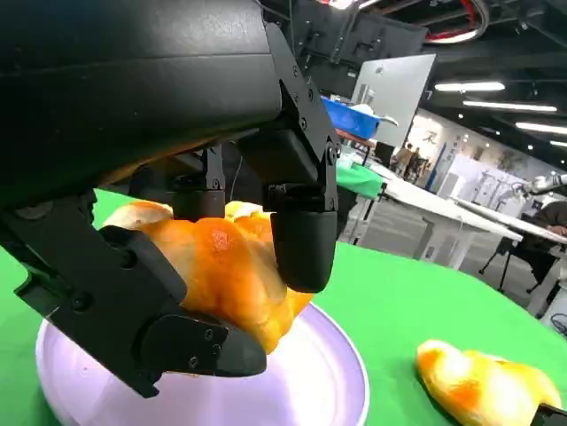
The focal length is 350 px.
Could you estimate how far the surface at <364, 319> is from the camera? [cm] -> 36.0 cm
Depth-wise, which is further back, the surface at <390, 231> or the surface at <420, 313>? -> The surface at <390, 231>
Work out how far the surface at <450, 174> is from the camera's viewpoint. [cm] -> 595.6 cm
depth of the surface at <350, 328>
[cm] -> 33.0 cm
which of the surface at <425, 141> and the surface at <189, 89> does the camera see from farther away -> The surface at <425, 141>
